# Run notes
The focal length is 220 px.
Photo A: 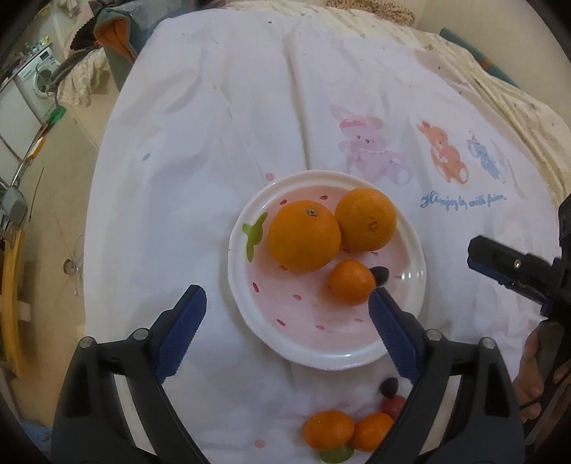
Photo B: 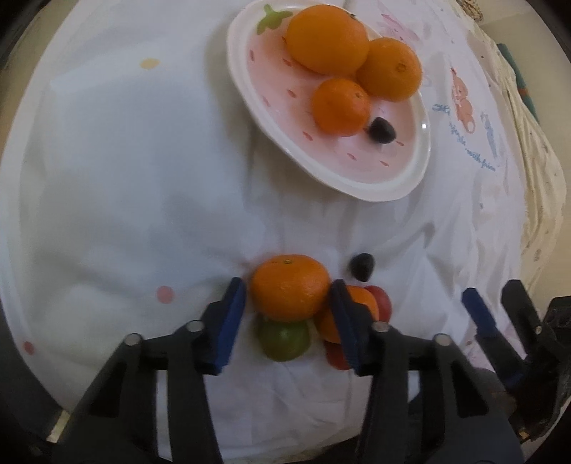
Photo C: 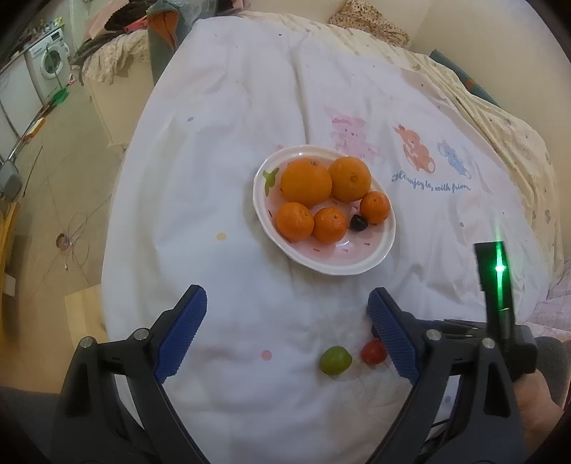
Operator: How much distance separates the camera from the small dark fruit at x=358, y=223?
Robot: The depth is 10.8 inches.
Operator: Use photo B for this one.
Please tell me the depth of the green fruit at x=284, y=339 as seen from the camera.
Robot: About 4.4 inches from the camera.
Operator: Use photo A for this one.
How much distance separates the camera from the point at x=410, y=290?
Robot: The depth is 7.6 inches.
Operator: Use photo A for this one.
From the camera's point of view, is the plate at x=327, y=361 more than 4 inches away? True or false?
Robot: True.
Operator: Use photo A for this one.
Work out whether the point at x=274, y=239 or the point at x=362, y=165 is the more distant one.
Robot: I'd go with the point at x=362, y=165.
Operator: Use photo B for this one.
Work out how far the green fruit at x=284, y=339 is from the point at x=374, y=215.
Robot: I'd say 4.5 inches.
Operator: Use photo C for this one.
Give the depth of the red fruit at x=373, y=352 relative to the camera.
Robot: Roughly 7.6 inches from the viewpoint.
